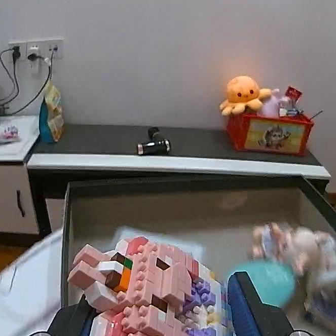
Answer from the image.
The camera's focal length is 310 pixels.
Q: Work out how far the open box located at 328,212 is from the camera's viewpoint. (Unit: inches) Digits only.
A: 12.3
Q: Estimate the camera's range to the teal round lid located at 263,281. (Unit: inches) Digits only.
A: 9.3
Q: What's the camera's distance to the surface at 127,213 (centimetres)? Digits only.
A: 32.8
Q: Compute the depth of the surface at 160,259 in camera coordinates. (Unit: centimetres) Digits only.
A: 9.9
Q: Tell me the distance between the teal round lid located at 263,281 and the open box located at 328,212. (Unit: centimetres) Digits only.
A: 13.4
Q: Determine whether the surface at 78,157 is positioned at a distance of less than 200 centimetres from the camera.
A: Yes
